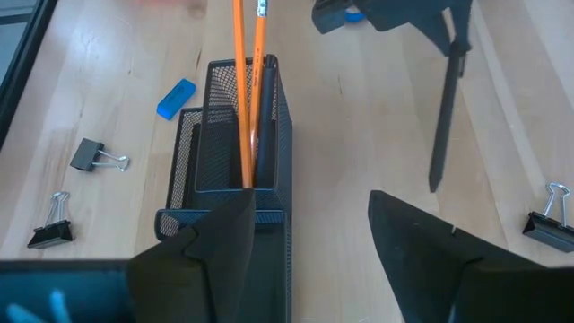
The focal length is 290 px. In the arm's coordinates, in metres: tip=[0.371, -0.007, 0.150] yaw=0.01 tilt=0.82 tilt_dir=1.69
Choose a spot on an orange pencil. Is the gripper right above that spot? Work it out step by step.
Orange pencil: pixel (239, 65)
Going straight down, the gripper lands at: (320, 262)
Gap right in the image ~ -0.052 m
Gap up in the image ~ 0.125 m
Image right, in the arm's axes = (cos(yaw), sin(yaw)) = (cos(0.01), sin(0.01)) = (1.000, 0.010)
Image up, in the arm's axes = (-sin(yaw), cos(yaw)) = (-0.010, 1.000)
Move = gap right * image right + gap up * image up = -0.052 * (1.000, 0.010) + 0.125 * (-0.010, 1.000) = (-0.053, 0.124) m
Goal = tip + move = (0.371, -0.007) + (-0.053, 0.124) = (0.318, 0.117) m
Length of the move = sqrt((-0.053)**2 + 0.124**2) = 0.135 m
Lined up (within 0.02 m)? 0.135 >= 0.02, so no
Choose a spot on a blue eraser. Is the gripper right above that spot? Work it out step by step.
Blue eraser: pixel (182, 92)
Going straight down, the gripper lands at: (320, 262)
Gap right in the image ~ -0.147 m
Gap up in the image ~ 0.181 m
Image right, in the arm's axes = (cos(yaw), sin(yaw)) = (cos(0.01), sin(0.01)) = (1.000, 0.010)
Image up, in the arm's axes = (-sin(yaw), cos(yaw)) = (-0.010, 1.000)
Move = gap right * image right + gap up * image up = -0.147 * (1.000, 0.010) + 0.181 * (-0.010, 1.000) = (-0.149, 0.180) m
Goal = tip + move = (0.371, -0.007) + (-0.149, 0.180) = (0.222, 0.173) m
Length of the move = sqrt((-0.149)**2 + 0.180**2) = 0.234 m
Lined up (within 0.02 m)? 0.234 >= 0.02, so no
